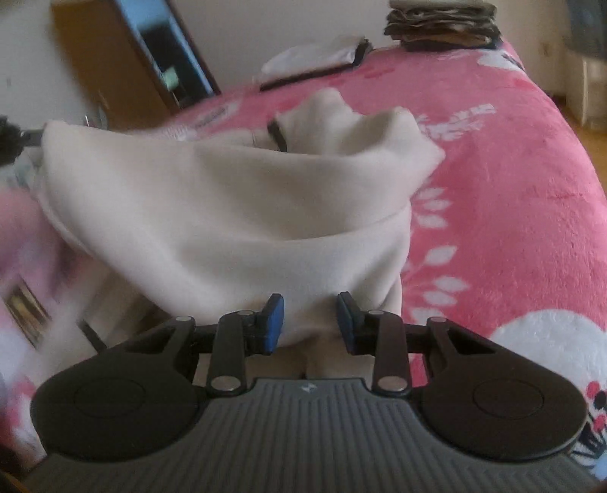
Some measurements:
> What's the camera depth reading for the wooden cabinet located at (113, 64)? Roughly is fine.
From where the picture was taken, the wooden cabinet located at (113, 64) is about 65 inches away.
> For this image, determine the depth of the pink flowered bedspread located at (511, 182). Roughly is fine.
The pink flowered bedspread located at (511, 182) lies at roughly 7 inches from the camera.
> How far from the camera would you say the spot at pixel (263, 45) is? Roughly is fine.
Seen from the camera, the spot at pixel (263, 45) lies at a depth of 60 inches.
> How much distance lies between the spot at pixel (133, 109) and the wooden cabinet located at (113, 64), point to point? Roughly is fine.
Taking depth into account, the spot at pixel (133, 109) and the wooden cabinet located at (113, 64) are 19 inches apart.
